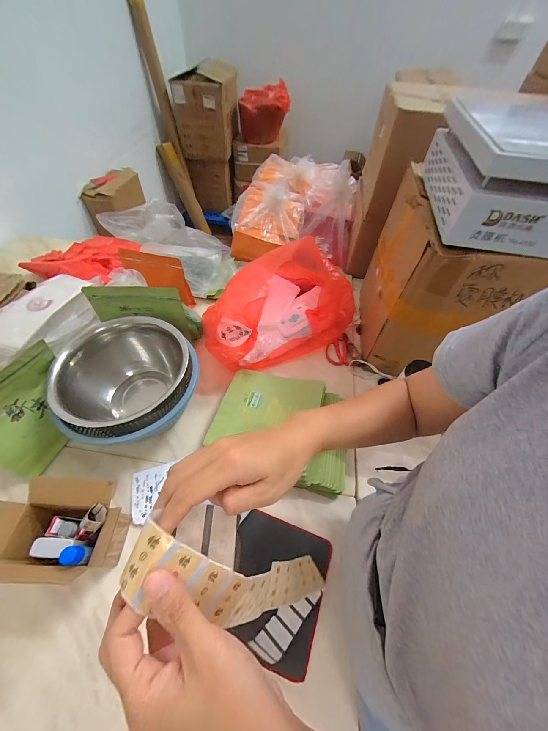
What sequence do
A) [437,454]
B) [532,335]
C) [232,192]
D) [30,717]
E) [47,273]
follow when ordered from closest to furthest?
1. [532,335]
2. [437,454]
3. [30,717]
4. [47,273]
5. [232,192]

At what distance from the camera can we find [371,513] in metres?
0.415

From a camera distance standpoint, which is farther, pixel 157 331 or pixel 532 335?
pixel 157 331

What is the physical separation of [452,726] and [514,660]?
0.085 m

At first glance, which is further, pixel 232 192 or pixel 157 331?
pixel 232 192

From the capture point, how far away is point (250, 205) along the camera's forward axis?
1.031 m

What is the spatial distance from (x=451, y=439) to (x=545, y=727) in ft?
0.515

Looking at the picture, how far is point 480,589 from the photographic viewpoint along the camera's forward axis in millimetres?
185

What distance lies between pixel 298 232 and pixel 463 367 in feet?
3.102

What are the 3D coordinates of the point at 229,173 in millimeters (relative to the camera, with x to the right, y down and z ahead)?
(-342, -1489, 2121)

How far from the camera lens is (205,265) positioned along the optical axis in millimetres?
977

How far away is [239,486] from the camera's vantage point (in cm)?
21.0

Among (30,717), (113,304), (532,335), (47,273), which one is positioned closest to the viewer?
(532,335)

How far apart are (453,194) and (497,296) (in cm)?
20.2

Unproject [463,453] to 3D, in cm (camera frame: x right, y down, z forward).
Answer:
(15.8, 7.3, 22.8)

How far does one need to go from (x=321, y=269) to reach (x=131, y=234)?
2.689ft

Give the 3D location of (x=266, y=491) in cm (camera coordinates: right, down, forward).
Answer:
(-0.6, 9.6, 20.9)

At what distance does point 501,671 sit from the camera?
0.161 metres

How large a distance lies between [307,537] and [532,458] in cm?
46.3

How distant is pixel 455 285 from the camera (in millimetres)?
508

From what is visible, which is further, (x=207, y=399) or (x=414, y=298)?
(x=207, y=399)

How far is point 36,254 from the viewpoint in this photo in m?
1.063

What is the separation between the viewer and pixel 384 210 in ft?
2.976
